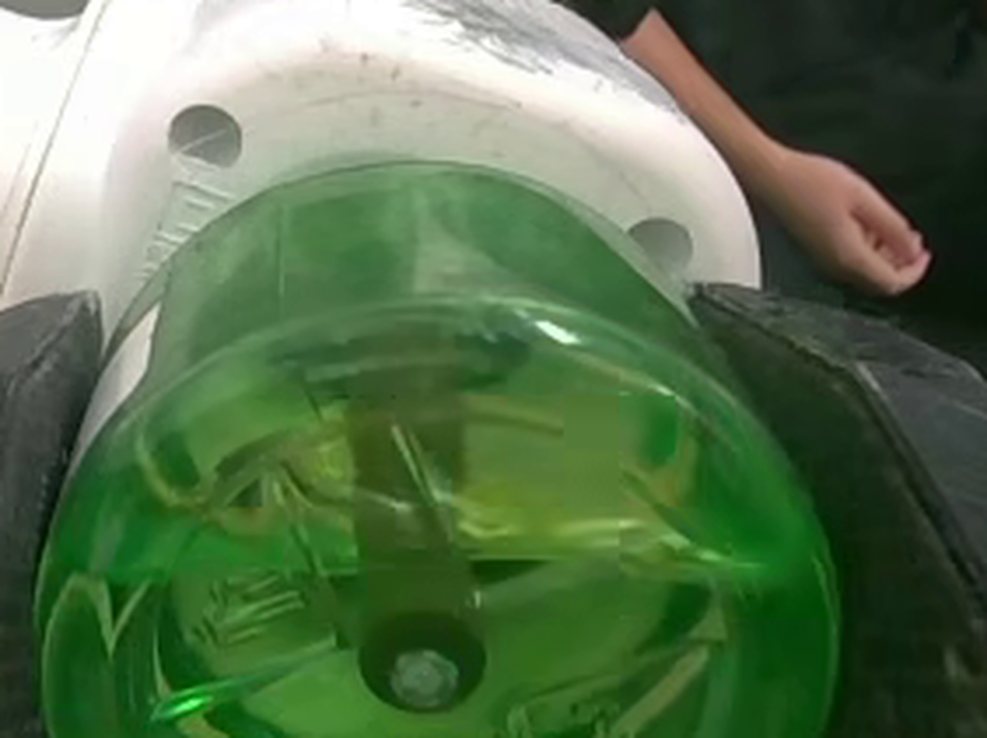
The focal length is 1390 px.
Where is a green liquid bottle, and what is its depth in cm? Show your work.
Location: (435, 596)
Opposite edges: (83, 458), (826, 706)
Size in pixels = sqrt((826 - 83)^2 + (706 - 458)^2) = 783 px
Actual size ≈ 4.1 cm
Distance = focal length * actual size / size in pixels = 1390 * 4.1 / 783 = 7.3 cm
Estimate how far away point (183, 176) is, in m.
0.098
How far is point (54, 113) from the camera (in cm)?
10.7
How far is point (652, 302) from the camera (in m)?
0.081
